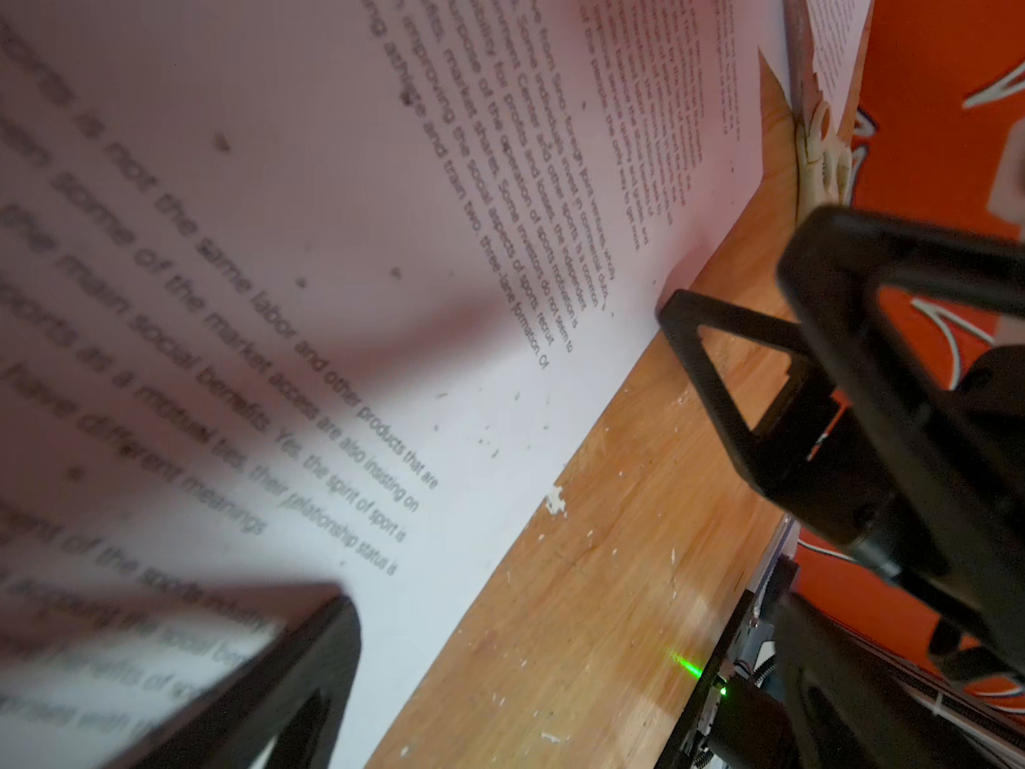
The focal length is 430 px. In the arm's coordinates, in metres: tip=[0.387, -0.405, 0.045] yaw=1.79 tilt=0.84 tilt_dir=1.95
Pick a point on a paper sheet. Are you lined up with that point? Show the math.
Paper sheet: pixel (314, 236)
Going straight down, the gripper lands at: (469, 552)
Offset right in the picture: about -0.025 m
Offset up in the picture: about 0.076 m
Picture right, in the arm's axes = (cos(yaw), sin(yaw)) = (cos(1.79), sin(1.79)) = (-0.217, 0.976)
Picture up, in the arm's axes = (-sin(yaw), cos(yaw)) = (-0.976, -0.217)
Move = offset right * picture right + offset up * picture up = -0.025 * (-0.217, 0.976) + 0.076 * (-0.976, -0.217) = (-0.069, -0.041) m
Target = tip + move = (0.387, -0.405) + (-0.069, -0.041) = (0.318, -0.446) m
Length of the move = sqrt((-0.069)^2 + (-0.041)^2) = 0.080 m
Lined up (within 0.02 m)? 0.080 >= 0.02, so no
